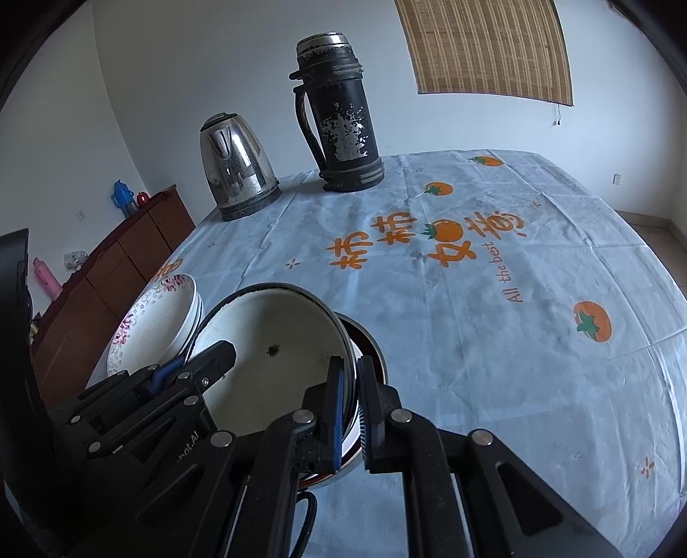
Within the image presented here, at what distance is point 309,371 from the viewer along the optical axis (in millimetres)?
141

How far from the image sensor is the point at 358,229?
0.373 metres

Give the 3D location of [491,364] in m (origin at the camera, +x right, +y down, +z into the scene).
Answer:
(0.118, 0.056, 0.186)

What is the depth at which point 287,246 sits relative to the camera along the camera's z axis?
1.275ft

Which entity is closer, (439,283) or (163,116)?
(439,283)

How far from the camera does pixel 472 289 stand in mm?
248

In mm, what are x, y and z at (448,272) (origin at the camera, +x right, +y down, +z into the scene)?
(111, -25, 272)

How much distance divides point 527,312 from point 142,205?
2.614m

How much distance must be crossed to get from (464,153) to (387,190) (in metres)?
0.312

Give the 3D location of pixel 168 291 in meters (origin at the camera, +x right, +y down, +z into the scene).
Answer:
(-0.252, -0.006, 0.315)

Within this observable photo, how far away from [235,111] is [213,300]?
5.934 ft

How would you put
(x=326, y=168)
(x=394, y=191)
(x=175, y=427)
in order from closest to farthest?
(x=175, y=427) < (x=394, y=191) < (x=326, y=168)

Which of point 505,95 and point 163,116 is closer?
point 505,95

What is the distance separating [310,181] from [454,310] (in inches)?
19.77

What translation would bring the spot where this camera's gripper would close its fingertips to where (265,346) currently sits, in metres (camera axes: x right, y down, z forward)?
(-0.051, -0.005, 0.027)

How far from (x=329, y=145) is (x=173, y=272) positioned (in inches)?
15.31

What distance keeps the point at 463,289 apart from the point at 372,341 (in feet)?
0.467

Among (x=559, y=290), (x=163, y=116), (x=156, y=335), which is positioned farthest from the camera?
(x=163, y=116)

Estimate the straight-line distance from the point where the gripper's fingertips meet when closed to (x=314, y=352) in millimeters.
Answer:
22

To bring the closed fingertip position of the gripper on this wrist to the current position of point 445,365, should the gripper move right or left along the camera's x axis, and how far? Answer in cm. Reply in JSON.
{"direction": "right", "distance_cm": 7.9}

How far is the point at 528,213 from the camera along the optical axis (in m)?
0.321

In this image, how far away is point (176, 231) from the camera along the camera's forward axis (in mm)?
1974

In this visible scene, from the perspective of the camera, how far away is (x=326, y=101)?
373 mm

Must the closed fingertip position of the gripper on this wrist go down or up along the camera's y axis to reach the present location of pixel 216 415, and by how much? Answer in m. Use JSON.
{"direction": "down", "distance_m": 0.039}

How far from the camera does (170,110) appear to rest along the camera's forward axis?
1.371 m

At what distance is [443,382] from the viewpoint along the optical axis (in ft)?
0.617

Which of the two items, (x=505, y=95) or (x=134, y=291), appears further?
(x=134, y=291)
